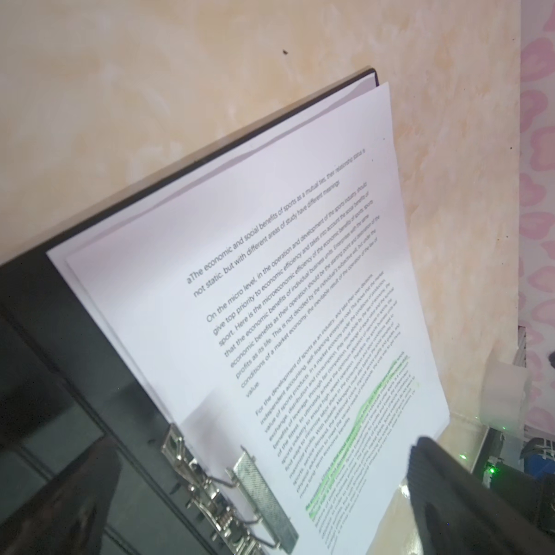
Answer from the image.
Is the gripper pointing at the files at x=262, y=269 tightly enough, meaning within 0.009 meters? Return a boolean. False
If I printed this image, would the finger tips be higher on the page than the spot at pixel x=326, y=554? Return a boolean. True.
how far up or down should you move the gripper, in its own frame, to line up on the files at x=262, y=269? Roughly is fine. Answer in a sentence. The TCP, moving up or down in the tool frame to center on the files at x=262, y=269, needs to go 2 centimeters up.
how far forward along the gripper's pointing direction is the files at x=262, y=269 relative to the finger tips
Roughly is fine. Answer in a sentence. In the gripper's forward direction, the gap from the tips to the files at x=262, y=269 measures 8 centimeters.
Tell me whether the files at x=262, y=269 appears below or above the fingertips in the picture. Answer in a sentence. In the picture, the files at x=262, y=269 is above the fingertips.
